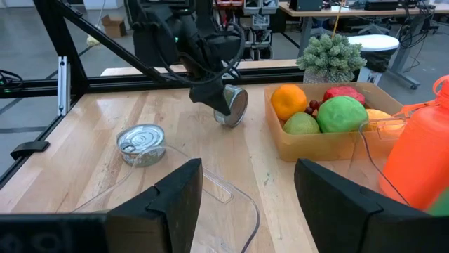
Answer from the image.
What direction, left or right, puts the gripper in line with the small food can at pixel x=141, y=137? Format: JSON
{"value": "left"}
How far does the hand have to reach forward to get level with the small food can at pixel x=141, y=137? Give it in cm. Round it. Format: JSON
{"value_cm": 28}
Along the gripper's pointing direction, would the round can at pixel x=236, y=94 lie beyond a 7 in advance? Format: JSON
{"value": true}
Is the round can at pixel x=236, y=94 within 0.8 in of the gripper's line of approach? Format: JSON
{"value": false}
